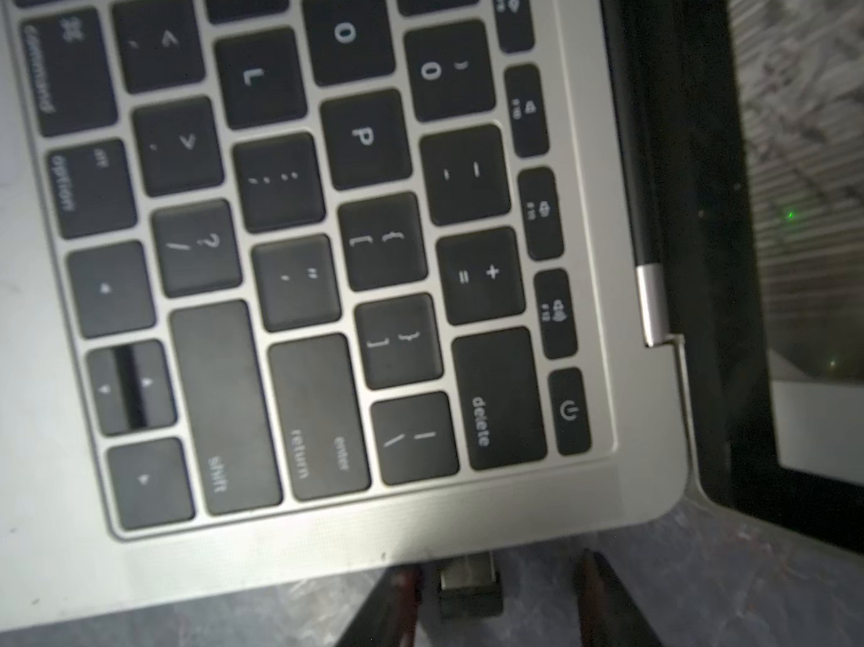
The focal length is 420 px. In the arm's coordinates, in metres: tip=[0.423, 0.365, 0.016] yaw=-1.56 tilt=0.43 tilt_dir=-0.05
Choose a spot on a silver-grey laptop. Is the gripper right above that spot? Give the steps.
Silver-grey laptop: pixel (269, 321)
Going straight down, the gripper lands at: (496, 581)
Error right in the picture ≈ -0.046 m
Error up in the picture ≈ 0.055 m
Picture right, in the arm's axes = (cos(yaw), sin(yaw)) = (cos(-1.56), sin(-1.56)) = (0.011, -1.000)
Picture up, in the arm's axes = (-sin(yaw), cos(yaw)) = (1.000, 0.011)
Move = error right * picture right + error up * picture up = -0.046 * (0.011, -1.000) + 0.055 * (1.000, 0.011) = (0.054, 0.047) m
New position = tip + move = (0.423, 0.365) + (0.054, 0.047) = (0.477, 0.412) m
Length of the move = sqrt(0.054^2 + 0.047^2) = 0.072 m
Lined up (within 0.02 m)? 0.072 >= 0.02, so no
